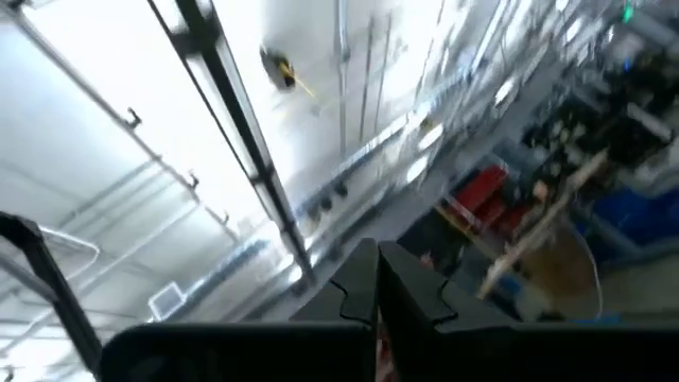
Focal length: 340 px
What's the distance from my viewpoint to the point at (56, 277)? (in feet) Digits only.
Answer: 1.9
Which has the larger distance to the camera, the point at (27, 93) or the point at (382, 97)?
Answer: point at (382, 97)
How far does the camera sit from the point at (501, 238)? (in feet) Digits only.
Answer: 9.6
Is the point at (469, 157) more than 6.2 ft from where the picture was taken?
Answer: Yep.
